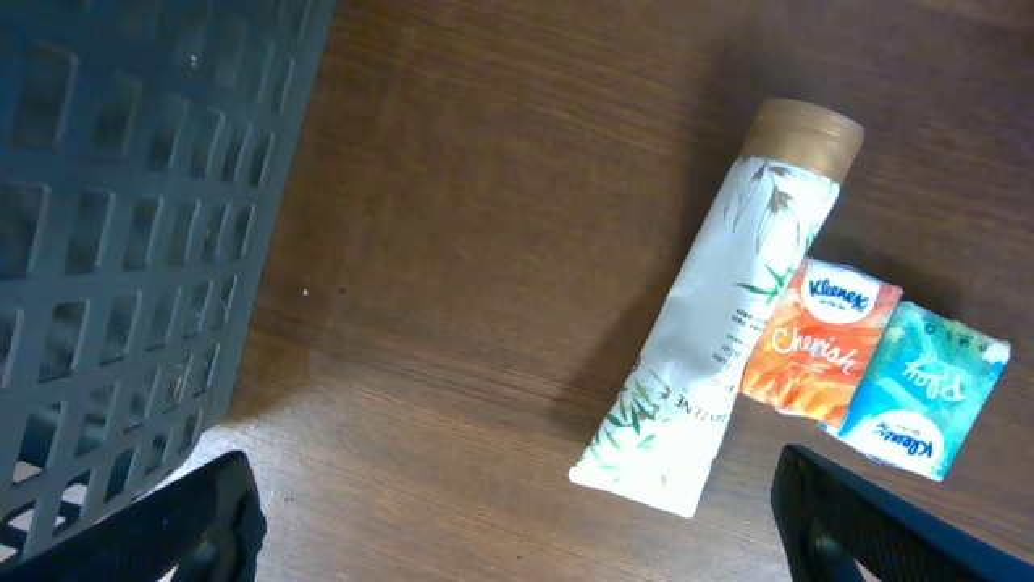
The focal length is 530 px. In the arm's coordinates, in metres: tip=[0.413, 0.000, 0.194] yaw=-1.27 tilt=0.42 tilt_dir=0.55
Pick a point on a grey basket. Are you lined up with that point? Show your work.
Grey basket: pixel (155, 88)
Where the gripper would land: (555, 334)
Error right in the image ≈ -0.129 m
Error up in the image ≈ 0.097 m
Image right, in the arm's axes = (cos(yaw), sin(yaw)) = (cos(-1.27), sin(-1.27)) = (0.296, -0.955)
Image up, in the arm's axes = (-sin(yaw), cos(yaw)) = (0.955, 0.296)
Move = error right * image right + error up * image up = -0.129 * (0.296, -0.955) + 0.097 * (0.955, 0.296) = (0.054, 0.152) m
Goal = tip + move = (0.413, 0.000) + (0.054, 0.152) = (0.467, 0.152) m
Length of the move = sqrt(0.054^2 + 0.152^2) = 0.161 m
Lined up (within 0.02 m)? 0.161 >= 0.02, so no
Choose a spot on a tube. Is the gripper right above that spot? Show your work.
Tube: pixel (651, 451)
Where the gripper would land: (555, 334)
Error right in the image ≈ 0.049 m
Error up in the image ≈ -0.054 m
Image right, in the arm's axes = (cos(yaw), sin(yaw)) = (cos(-1.27), sin(-1.27)) = (0.296, -0.955)
Image up, in the arm's axes = (-sin(yaw), cos(yaw)) = (0.955, 0.296)
Move = error right * image right + error up * image up = 0.049 * (0.296, -0.955) + (-0.054) * (0.955, 0.296) = (-0.037, -0.063) m
Goal = tip + move = (0.413, 0.000) + (-0.037, -0.063) = (0.376, -0.063) m
Length of the move = sqrt((-0.037)^2 + (-0.063)^2) = 0.073 m
Lined up (within 0.02 m)? 0.073 >= 0.02, so no
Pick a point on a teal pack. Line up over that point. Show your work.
Teal pack: pixel (939, 362)
Where the gripper would land: (555, 334)
Error right in the image ≈ 0.183 m
Error up in the image ≈ -0.005 m
Image right, in the arm's axes = (cos(yaw), sin(yaw)) = (cos(-1.27), sin(-1.27)) = (0.296, -0.955)
Image up, in the arm's axes = (-sin(yaw), cos(yaw)) = (0.955, 0.296)
Move = error right * image right + error up * image up = 0.183 * (0.296, -0.955) + (-0.005) * (0.955, 0.296) = (0.049, -0.176) m
Goal = tip + move = (0.413, 0.000) + (0.049, -0.176) = (0.462, -0.176) m
Length of the move = sqrt(0.049^2 + (-0.176)^2) = 0.183 m
Already lined up (within 0.02 m)? 0.183 >= 0.02, so no
